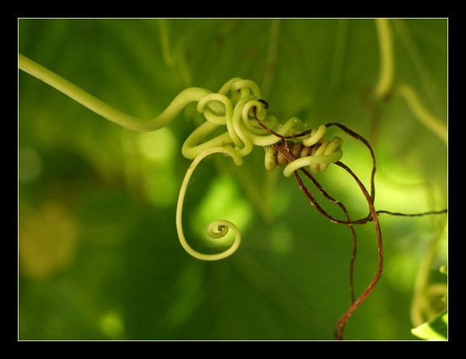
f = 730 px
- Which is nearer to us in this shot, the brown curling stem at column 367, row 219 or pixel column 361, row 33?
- The brown curling stem at column 367, row 219.
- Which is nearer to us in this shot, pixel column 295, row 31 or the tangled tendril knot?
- The tangled tendril knot.
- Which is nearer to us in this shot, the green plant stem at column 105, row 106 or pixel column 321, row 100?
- The green plant stem at column 105, row 106.
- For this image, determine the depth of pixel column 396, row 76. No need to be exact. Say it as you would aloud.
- Two hundred seven millimetres.
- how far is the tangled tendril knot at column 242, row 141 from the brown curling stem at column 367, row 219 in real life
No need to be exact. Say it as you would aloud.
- Thirty millimetres.
